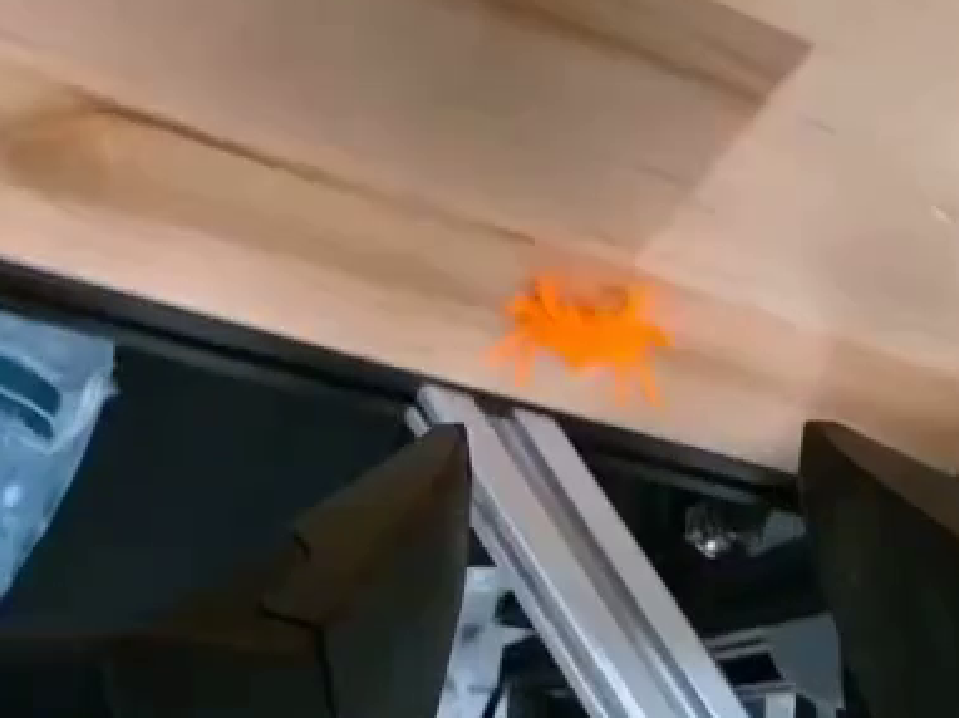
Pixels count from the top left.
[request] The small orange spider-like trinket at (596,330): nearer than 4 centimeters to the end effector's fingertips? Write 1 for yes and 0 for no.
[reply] 1
